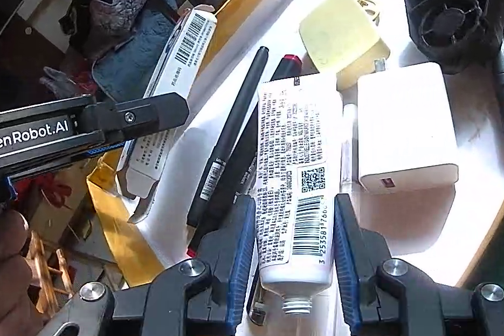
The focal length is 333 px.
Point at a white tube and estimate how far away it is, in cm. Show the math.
Position in the image: (297, 183)
Opposite edges: (256, 191), (337, 193)
Size in pixels = √((337 − 256)² + (193 − 191)²) = 81 px
Physical size ≈ 3.1 cm
Depth = focal length × physical size / size in pixels = 333 × 3.1 / 81 = 12.7 cm
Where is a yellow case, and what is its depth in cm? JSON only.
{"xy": [343, 38], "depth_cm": 19.4}
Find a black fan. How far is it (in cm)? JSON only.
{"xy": [459, 16], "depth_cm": 15.0}
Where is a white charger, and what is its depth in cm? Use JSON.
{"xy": [405, 129], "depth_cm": 14.2}
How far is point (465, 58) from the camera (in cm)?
14.6
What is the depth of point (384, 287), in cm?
7.6
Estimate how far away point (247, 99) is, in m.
0.231
